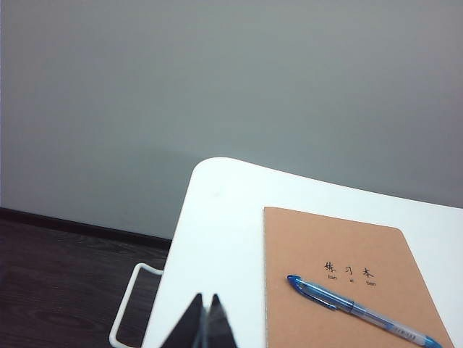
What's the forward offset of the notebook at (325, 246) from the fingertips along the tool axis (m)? About 0.229 m along the axis.
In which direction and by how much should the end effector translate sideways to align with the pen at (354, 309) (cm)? Estimate: 11.9 cm to the right.
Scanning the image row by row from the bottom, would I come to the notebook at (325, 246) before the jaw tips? No.
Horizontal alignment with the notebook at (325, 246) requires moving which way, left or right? Should be right.
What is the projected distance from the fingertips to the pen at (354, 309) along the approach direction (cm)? 14.9 cm more.
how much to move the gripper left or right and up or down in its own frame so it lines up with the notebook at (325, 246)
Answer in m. Shift 0.109 m to the right and 0.177 m down.
